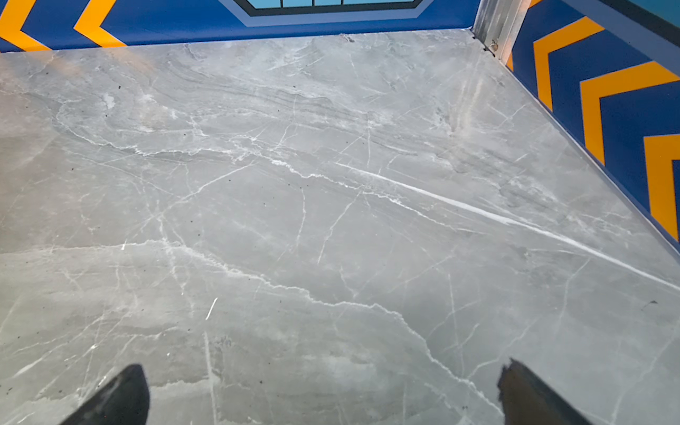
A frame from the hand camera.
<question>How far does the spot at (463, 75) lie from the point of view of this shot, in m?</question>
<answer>The depth is 0.353 m.</answer>
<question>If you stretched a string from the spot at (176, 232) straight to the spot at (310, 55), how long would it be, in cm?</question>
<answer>My estimate is 23.1 cm.</answer>
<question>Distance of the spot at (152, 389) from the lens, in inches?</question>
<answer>Close to 6.7 in.</answer>
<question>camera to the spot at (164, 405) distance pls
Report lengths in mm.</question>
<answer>That's 166 mm.</answer>
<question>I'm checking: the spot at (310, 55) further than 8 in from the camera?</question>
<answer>yep</answer>
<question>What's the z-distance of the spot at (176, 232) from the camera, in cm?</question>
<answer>It's about 22.2 cm away.</answer>
